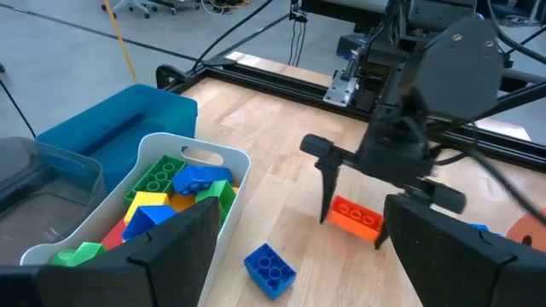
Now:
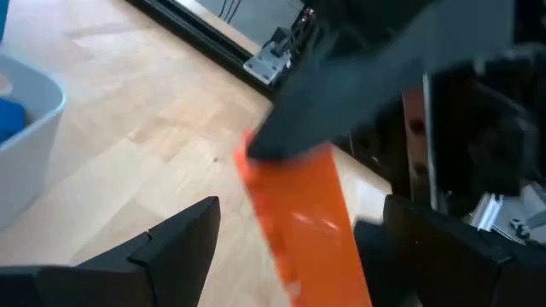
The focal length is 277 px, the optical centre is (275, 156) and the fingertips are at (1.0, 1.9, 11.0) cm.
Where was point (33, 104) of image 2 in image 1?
[234, 167]
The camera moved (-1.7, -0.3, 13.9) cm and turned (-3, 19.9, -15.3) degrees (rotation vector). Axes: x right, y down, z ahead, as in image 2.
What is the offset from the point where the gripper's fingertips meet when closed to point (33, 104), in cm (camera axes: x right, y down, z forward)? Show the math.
Match in image 1: (234, 167)
Lens distortion: small
Corrected for the turn = (234, 167) rotated by (3, -19.9, 15.3) degrees = (127, 126)
Parallax in x = 127 − 33 = 94 px
Pixels from centre = 127 − 275 = -148 px
Depth = (focal length × move right − pixels from centre × move ahead) ÷ parallax = (277 × (-1.7) − (-148) × 13.9) ÷ 94 = (-470.9 − (-2057.2)) ÷ 94 = 1586.3 ÷ 94 = 16.9 cm
Right of the camera = (x − centre x) × depth ÷ focal length = (33 − 275) × 16.9 ÷ 277 = -14.8 cm
Down from the camera = (y − centre y) × depth ÷ focal length = (104 − 156) × 16.9 ÷ 277 = -3.2 cm
From the fingertips = (right, down, depth) − fingertips = (-14.8, -3.2, 16.9) − (1.0, 1.9, 11.0) = (-15.8, -5.1, 5.9) cm
Would the fingertips close on that exact spot? no
